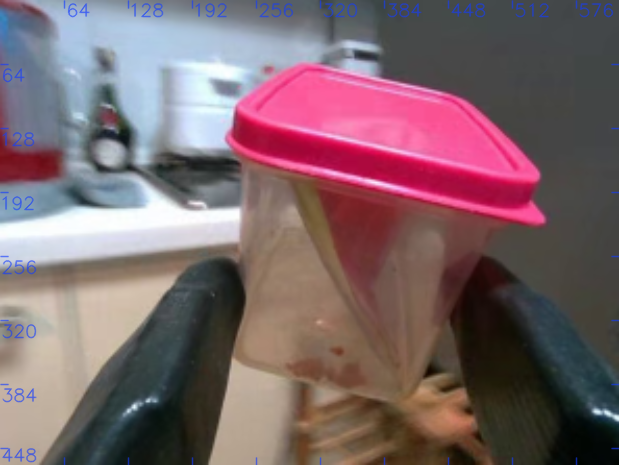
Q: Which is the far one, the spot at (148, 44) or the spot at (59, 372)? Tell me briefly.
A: The spot at (148, 44) is more distant.
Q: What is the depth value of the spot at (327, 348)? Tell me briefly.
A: Somewhere near 11 cm.
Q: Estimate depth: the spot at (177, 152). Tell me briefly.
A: That's 82 cm.
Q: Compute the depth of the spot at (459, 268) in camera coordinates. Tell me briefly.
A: 8 cm from the camera.
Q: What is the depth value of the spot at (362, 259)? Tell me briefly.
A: I'd say 9 cm.
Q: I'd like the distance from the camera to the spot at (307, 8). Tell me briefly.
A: It's 105 cm away.
